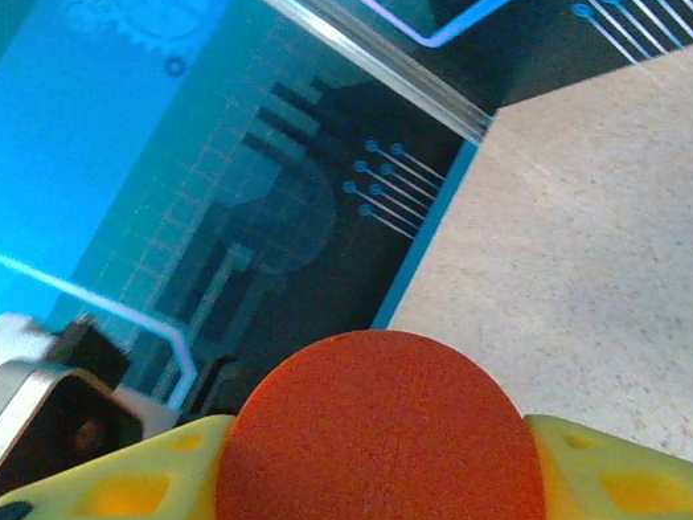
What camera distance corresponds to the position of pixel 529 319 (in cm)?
48.3

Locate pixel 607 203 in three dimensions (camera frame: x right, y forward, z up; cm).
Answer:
(24.1, 46.3, 5.3)

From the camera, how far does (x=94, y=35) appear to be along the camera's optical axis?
2.253 feet

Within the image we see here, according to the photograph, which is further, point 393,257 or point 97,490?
point 393,257

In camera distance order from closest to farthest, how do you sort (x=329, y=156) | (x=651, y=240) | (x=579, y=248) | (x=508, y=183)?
1. (x=651, y=240)
2. (x=579, y=248)
3. (x=508, y=183)
4. (x=329, y=156)

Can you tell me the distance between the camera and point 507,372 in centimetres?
47.6

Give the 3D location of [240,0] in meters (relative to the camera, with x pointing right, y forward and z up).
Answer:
(-0.151, 0.734, 0.368)

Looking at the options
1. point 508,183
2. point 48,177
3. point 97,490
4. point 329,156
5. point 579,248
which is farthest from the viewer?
point 329,156

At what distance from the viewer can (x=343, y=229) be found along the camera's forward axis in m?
0.803

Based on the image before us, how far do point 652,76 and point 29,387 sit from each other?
0.567m

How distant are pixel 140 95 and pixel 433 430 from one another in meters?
0.736

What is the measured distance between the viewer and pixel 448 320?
0.610 meters

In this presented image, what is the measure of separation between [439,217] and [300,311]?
255 mm

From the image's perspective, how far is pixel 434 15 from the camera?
2.112 ft

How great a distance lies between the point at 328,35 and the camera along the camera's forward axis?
2.487ft

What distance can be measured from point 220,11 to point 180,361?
19.55 inches

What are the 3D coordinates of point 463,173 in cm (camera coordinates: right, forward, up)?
(18.5, 80.6, 13.5)

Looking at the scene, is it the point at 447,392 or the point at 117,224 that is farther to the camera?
the point at 117,224

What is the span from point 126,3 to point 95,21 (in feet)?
0.153

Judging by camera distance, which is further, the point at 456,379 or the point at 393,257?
the point at 393,257

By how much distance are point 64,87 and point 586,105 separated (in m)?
0.649

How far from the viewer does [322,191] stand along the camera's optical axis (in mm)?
788

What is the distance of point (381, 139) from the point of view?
811 mm
